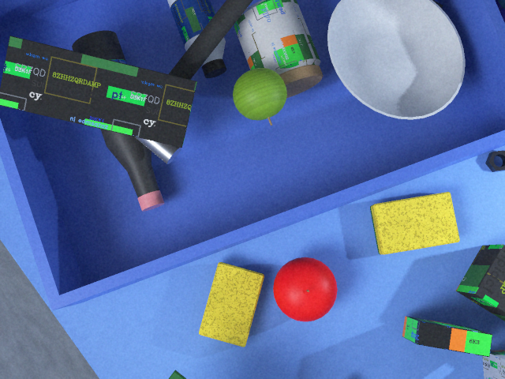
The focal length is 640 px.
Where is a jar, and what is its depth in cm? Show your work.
Location: (280, 43)
Edge pixels: (247, 59), (309, 35)
Size in the image = sqrt((309 - 247)**2 + (59 - 35)**2) = 66 px
Actual size ~ 8.3 cm
Depth = focal length * actual size / size in the image = 640 * 8.3 / 66 = 80.5 cm
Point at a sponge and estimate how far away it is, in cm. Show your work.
Location: (231, 304)
Edge pixels: (221, 340), (241, 268)
Size in the image = sqrt((241 - 221)**2 + (340 - 268)**2) = 75 px
Actual size ~ 9.3 cm
Depth = focal length * actual size / size in the image = 640 * 9.3 / 75 = 79.4 cm
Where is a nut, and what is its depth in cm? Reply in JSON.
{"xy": [491, 163], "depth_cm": 83.2}
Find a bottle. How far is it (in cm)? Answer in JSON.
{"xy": [192, 25], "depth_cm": 81.0}
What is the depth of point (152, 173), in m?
0.806
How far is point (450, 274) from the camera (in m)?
0.830
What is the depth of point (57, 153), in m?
0.845
